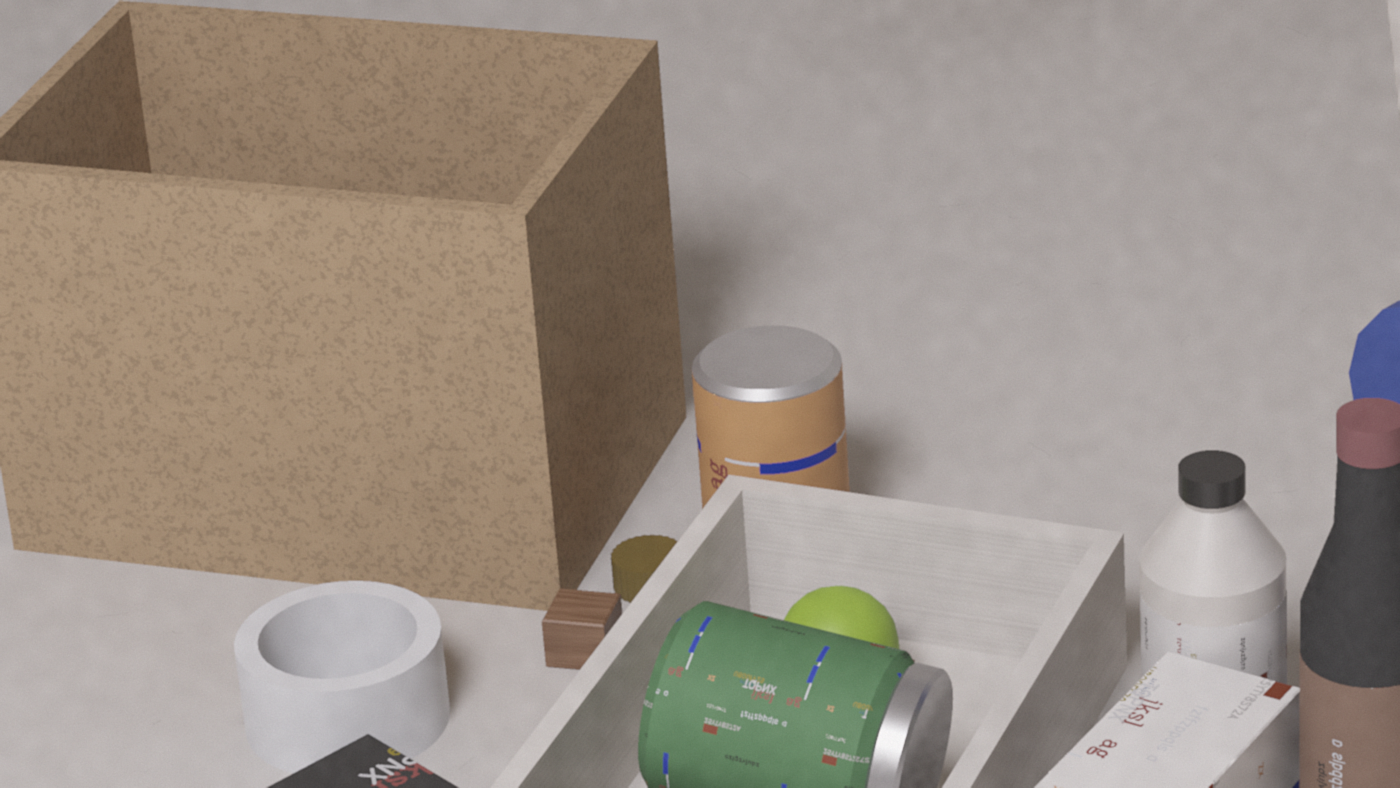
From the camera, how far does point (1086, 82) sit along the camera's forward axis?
8.866ft

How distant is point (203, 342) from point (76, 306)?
0.223 ft

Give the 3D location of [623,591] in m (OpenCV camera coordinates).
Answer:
(-0.038, 0.098, 2.210)

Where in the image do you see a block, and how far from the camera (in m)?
(577, 626), 2.147 m

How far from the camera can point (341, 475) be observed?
7.245 feet

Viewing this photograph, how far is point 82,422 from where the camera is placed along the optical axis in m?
2.242

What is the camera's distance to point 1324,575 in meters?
1.890

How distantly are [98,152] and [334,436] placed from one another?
0.235 metres

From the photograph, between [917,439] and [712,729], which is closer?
[712,729]

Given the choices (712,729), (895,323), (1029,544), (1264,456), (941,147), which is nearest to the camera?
(712,729)

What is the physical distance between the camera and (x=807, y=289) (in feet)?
8.171

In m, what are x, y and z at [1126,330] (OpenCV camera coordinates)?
(0.232, -0.034, 2.424)

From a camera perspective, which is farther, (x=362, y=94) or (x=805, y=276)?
(x=805, y=276)

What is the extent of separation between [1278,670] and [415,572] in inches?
17.98

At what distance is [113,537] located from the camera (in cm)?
227.2

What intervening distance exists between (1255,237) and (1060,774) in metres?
0.663

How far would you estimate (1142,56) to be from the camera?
8.955 ft

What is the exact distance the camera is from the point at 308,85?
2331mm
